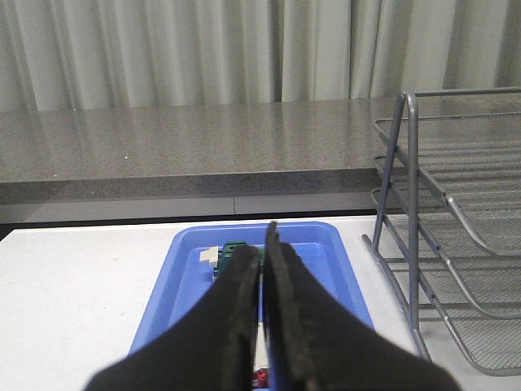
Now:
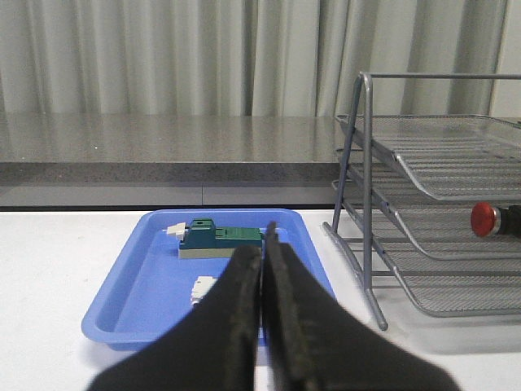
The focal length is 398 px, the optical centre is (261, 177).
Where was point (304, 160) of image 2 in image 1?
[339, 166]
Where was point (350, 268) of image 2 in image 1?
[393, 295]
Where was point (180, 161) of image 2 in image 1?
[210, 172]
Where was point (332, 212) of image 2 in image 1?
[372, 222]
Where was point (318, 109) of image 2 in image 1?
[352, 90]
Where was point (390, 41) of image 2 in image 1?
[431, 13]
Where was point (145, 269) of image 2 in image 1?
[180, 299]
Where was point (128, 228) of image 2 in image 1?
[162, 248]
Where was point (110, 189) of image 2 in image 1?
[142, 202]
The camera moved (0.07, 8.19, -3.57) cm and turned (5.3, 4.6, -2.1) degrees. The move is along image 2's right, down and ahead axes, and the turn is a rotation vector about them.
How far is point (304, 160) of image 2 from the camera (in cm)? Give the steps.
In image 1: (339, 166)
Lens distortion: small
Corrected for the turn = (339, 166) rotated by (-5.3, -4.6, 2.1) degrees = (306, 205)
Shift in y = 205 - 160 = 45 px
Pixels from centre = 205 - 177 = 28 px
Depth = (focal length * move down - pixels from centre * move ahead) / shift = (398 * 8.19 - 28 * (-3.57)) / 45 = (3259.62 - (-99.96)) / 45 = 3359.58 / 45 = 74.7 cm
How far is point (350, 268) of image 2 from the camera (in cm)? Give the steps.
In image 1: (393, 295)
Lens distortion: small
Corrected for the turn = (393, 295) rotated by (-5.3, -4.6, 2.1) degrees = (357, 337)
Shift in y = 337 - 268 = 69 px
Pixels from centre = 337 - 177 = 160 px
Depth = (focal length * move down - pixels from centre * move ahead) / shift = (398 * 8.19 - 160 * (-3.57)) / 69 = (3259.62 - (-571.2)) / 69 = 3830.82 / 69 = 55.5 cm
